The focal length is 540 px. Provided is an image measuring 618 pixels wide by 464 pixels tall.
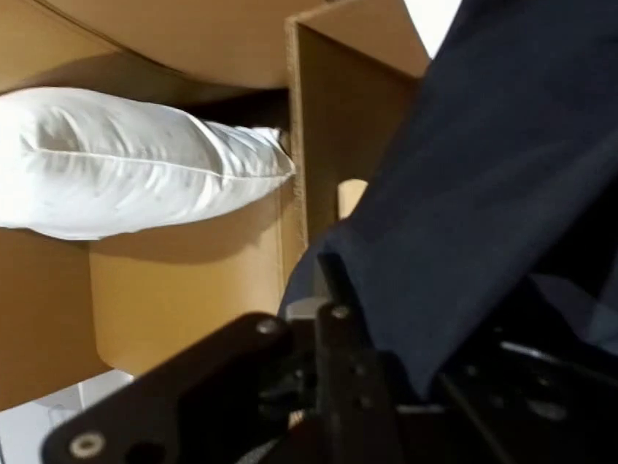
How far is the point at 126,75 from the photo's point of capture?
612 millimetres

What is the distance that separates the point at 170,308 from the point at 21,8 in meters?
0.573

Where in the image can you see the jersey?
(509, 180)

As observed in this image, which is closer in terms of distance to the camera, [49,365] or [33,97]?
[33,97]

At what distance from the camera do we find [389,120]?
42.1cm

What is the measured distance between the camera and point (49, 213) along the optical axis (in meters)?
0.571

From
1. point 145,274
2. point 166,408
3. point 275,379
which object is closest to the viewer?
point 166,408

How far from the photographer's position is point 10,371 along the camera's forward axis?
3.357 feet

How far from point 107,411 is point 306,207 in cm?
24.7

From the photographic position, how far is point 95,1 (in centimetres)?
46.9

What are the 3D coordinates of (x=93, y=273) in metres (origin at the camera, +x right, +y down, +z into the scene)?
(-0.463, 0.089, 1.105)

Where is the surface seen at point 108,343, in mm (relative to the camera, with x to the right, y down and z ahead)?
(-431, 239, 1107)

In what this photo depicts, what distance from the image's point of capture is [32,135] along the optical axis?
1.689 feet

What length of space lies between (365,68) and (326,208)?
0.116 metres

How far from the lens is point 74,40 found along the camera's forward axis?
0.540m

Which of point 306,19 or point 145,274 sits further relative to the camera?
point 145,274

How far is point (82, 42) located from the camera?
1.774 feet

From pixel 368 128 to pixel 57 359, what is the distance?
0.958 metres
